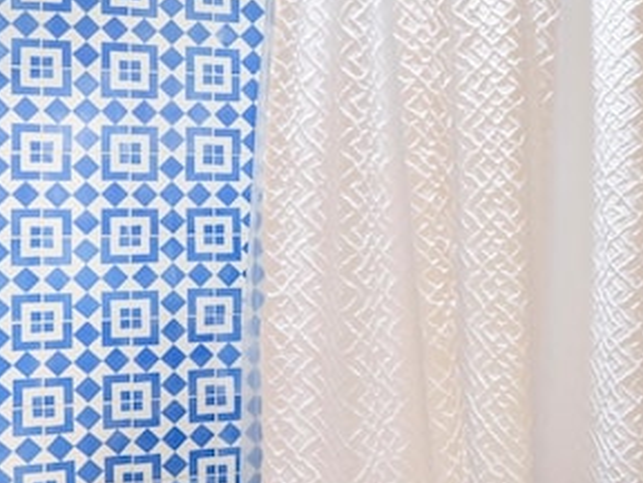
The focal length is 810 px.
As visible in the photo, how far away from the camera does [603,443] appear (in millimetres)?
1467

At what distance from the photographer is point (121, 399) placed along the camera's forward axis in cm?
213

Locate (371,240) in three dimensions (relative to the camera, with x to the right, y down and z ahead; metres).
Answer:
(0.09, 0.00, 1.34)

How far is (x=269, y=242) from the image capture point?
132cm

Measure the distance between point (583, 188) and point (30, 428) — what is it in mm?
1445

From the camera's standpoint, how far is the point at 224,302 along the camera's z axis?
218cm

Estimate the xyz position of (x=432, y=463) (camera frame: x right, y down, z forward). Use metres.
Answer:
(0.19, 0.37, 1.36)

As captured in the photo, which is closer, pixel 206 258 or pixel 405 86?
pixel 405 86

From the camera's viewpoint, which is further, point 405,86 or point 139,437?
point 139,437

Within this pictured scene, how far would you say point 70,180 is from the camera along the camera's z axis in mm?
2075

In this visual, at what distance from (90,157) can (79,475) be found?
2.60 ft

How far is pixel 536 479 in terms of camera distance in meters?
1.51

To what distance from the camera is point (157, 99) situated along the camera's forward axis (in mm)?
2110

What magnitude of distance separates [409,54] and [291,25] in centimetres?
20

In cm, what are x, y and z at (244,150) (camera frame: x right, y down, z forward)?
(-20, -24, 217)

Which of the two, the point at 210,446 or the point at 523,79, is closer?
the point at 523,79

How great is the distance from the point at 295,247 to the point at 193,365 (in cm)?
95

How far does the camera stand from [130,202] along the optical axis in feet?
6.91

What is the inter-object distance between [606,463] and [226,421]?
3.50ft

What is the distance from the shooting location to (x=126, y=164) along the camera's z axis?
210cm

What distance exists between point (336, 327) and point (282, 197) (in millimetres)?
230
